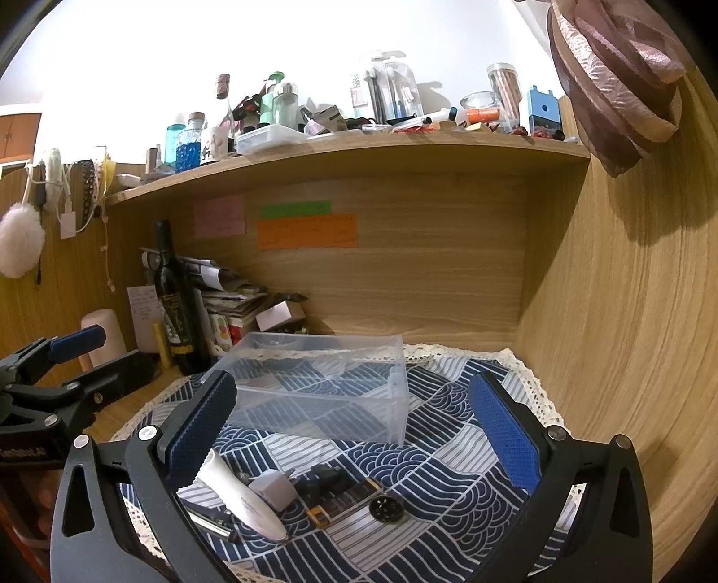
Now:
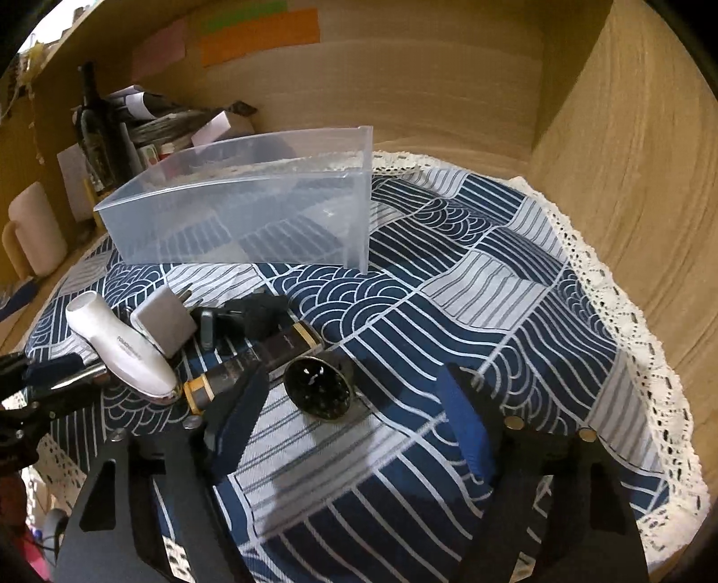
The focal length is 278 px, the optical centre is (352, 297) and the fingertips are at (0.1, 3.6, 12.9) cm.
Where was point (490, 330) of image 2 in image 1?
[472, 473]
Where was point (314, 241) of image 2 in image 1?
[367, 424]
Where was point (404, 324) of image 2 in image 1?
[425, 475]
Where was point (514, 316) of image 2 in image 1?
[486, 464]
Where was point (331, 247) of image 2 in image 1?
[379, 429]
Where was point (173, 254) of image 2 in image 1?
[264, 424]
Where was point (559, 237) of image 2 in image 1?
[530, 398]
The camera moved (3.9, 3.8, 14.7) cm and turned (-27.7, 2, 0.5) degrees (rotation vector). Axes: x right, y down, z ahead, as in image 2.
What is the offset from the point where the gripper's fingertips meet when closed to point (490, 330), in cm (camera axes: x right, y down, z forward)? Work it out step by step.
In image 1: (472, 473)
Lens distortion: too large to triangulate
Depth ≈ 14.2 cm
Right of the camera ≈ 7.8 cm
Down from the camera ≈ 1.9 cm
Offset = (right, down, depth) − fingertips = (7.8, 1.9, 14.2) − (0.1, 3.6, 12.9) = (7.7, -1.7, 1.3) cm
Between the fingers? no
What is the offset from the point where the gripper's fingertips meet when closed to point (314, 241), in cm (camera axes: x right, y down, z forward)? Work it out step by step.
In image 1: (367, 424)
Lens distortion: too large to triangulate
Depth ≈ 18.6 cm
Right of the camera = (x − centre x) × depth / focal length = (314 − 352) × 18.6 / 278 = -2.5 cm
Down from the camera = (y − centre y) × depth / focal length = (241 − 297) × 18.6 / 278 = -3.7 cm
Offset = (right, down, depth) − fingertips = (-2.5, -3.7, 18.6) − (0.1, 3.6, 12.9) = (-2.6, -7.3, 5.7) cm
Between the fingers? no
